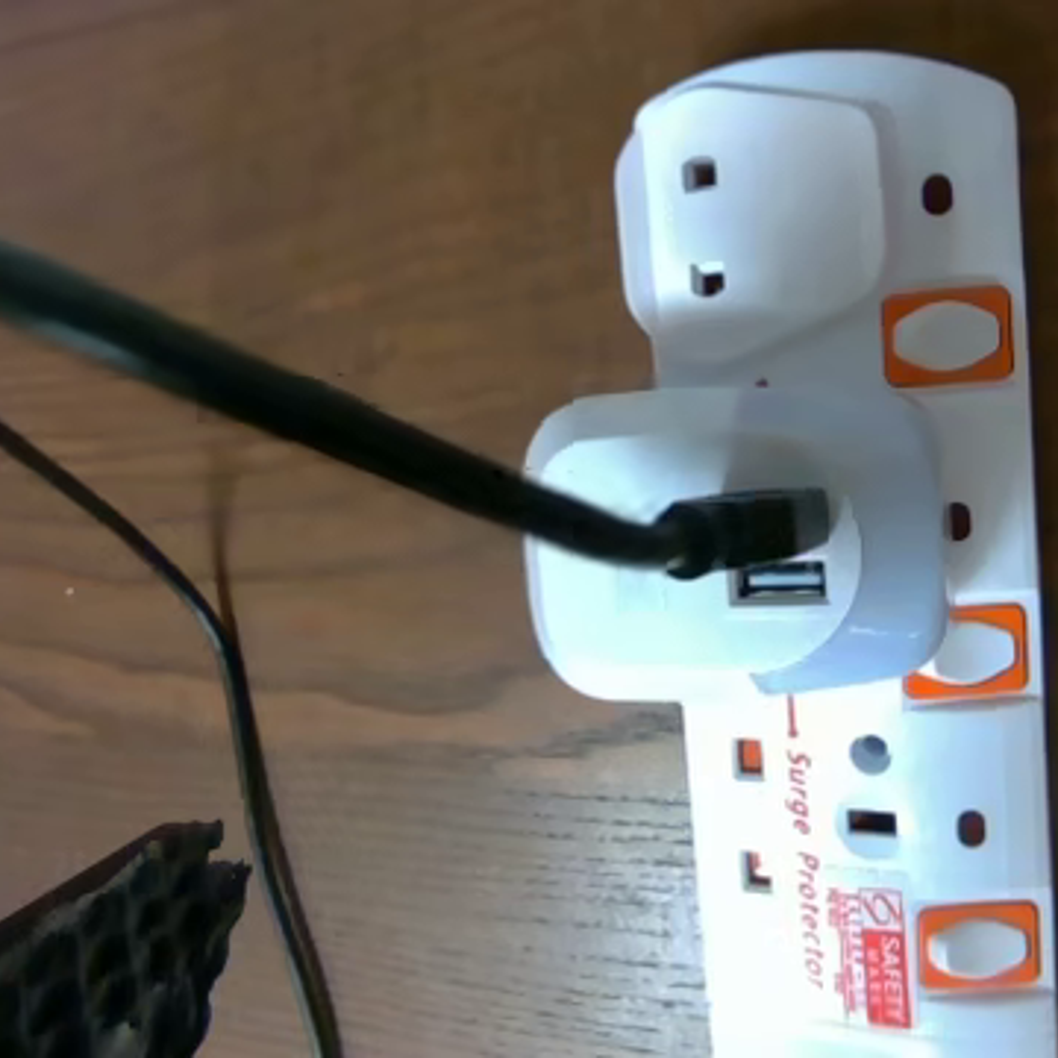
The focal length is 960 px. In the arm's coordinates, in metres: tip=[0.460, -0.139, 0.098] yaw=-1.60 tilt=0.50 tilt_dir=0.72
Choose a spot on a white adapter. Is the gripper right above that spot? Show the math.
White adapter: pixel (821, 166)
Spot straight below the gripper: (828, 677)
Error right in the image ~ -0.001 m
Error up in the image ~ 0.092 m
Image right, in the arm's axes = (cos(yaw), sin(yaw)) = (cos(-1.60), sin(-1.60)) = (-0.029, -1.000)
Image up, in the arm's axes = (-sin(yaw), cos(yaw)) = (1.000, -0.029)
Move = error right * image right + error up * image up = -0.001 * (-0.029, -1.000) + 0.092 * (1.000, -0.029) = (0.092, -0.002) m
New position = tip + move = (0.460, -0.139) + (0.092, -0.002) = (0.552, -0.141) m
Distance to move = sqrt(0.092**2 + (-0.002)**2) = 0.092 m
Lined up (within 0.02 m)? 0.092 >= 0.02, so no
